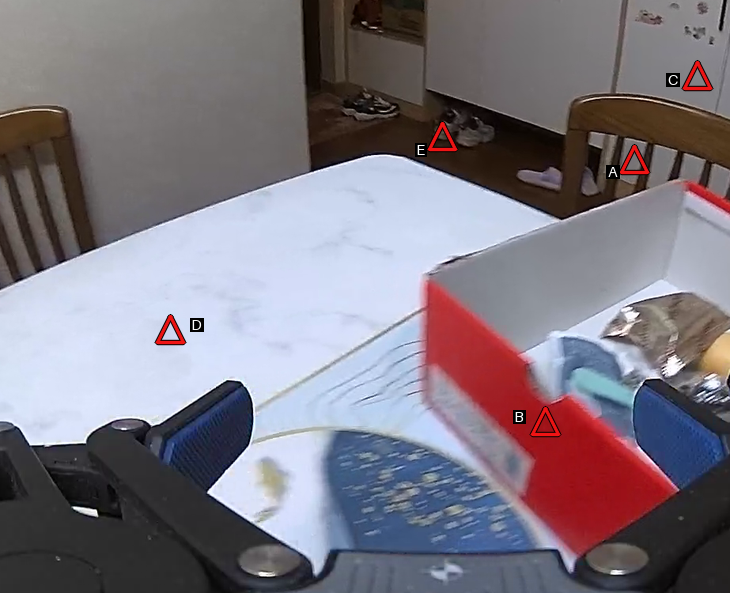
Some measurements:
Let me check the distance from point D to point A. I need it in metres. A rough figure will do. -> 2.0 m.
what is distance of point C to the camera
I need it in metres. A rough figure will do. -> 1.7 m.
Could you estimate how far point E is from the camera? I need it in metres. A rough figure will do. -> 2.7 m.
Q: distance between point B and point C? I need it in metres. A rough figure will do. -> 1.9 m.
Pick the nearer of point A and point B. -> Point B.
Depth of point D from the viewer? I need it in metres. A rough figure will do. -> 0.5 m.
